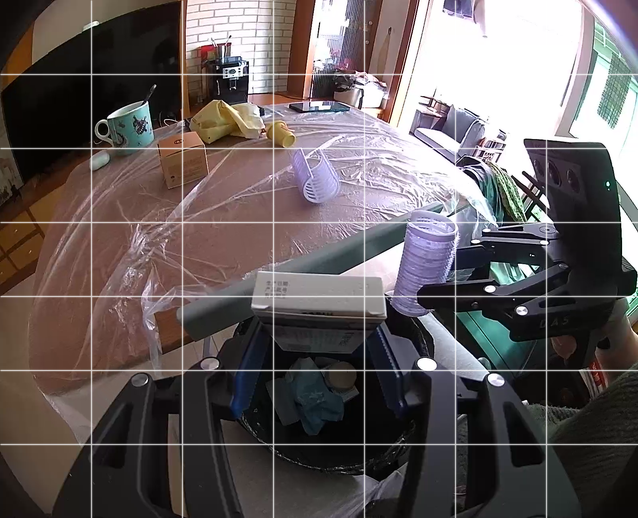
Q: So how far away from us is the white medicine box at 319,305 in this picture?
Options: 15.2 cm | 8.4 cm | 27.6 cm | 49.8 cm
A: 8.4 cm
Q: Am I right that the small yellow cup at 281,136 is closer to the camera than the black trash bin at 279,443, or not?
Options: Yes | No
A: No
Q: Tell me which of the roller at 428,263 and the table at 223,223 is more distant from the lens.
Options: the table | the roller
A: the table
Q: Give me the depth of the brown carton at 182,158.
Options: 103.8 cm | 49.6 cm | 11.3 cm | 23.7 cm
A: 23.7 cm
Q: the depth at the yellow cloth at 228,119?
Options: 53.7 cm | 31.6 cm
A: 31.6 cm
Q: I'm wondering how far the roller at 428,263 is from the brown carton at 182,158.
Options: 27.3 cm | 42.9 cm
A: 27.3 cm
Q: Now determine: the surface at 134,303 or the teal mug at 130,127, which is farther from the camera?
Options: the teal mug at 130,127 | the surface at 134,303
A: the teal mug at 130,127
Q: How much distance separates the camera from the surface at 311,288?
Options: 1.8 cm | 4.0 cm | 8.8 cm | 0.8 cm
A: 8.8 cm
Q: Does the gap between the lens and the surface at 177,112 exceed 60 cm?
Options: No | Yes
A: Yes
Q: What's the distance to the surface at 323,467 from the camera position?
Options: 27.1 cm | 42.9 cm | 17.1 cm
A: 17.1 cm
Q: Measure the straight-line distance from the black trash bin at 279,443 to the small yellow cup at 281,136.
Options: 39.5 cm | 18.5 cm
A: 39.5 cm
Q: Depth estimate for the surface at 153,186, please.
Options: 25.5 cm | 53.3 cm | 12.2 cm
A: 25.5 cm
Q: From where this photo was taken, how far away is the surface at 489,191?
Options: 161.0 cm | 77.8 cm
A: 77.8 cm
